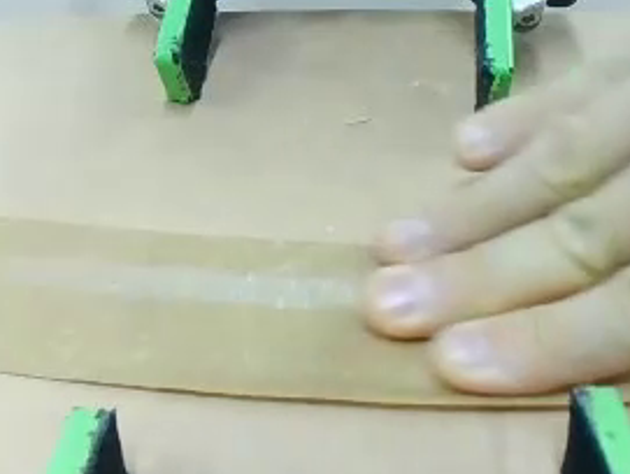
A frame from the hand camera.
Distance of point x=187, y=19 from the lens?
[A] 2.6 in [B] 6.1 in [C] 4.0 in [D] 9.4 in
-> D
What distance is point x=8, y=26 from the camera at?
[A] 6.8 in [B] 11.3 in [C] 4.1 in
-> B
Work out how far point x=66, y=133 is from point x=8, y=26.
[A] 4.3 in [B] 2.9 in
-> B
